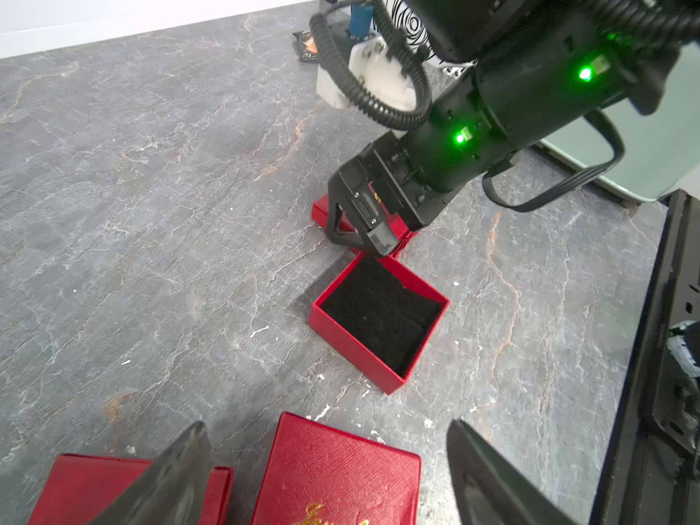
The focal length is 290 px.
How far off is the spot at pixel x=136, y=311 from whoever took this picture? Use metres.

0.210

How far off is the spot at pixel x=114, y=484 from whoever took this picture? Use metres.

0.134

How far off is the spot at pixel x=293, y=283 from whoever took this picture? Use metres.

0.254

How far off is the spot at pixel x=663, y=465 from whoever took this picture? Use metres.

0.244

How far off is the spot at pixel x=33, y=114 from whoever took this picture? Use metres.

0.287

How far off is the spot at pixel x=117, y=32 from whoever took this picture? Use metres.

0.419

